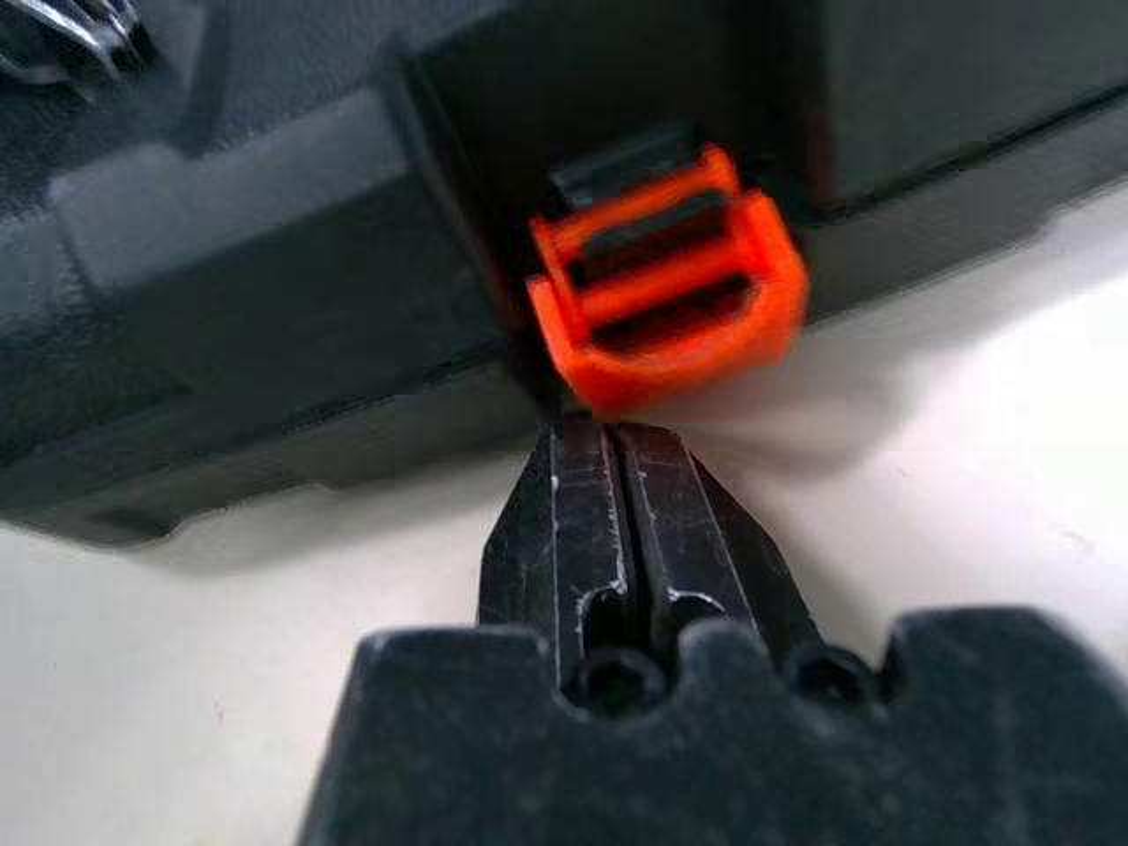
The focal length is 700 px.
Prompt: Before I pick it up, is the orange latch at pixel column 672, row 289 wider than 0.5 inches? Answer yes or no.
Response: Yes

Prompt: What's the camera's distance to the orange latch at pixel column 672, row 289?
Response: 7.8 centimeters

